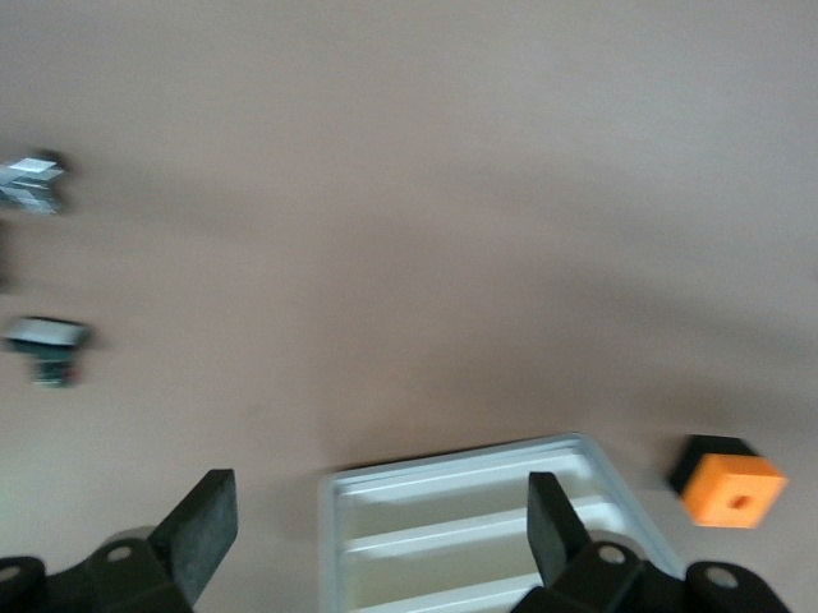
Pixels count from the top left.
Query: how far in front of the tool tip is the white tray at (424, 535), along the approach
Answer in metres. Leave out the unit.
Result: 0.278
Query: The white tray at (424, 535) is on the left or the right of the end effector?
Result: right
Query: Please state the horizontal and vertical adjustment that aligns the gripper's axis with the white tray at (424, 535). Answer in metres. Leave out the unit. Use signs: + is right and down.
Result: (0.021, 0.170)
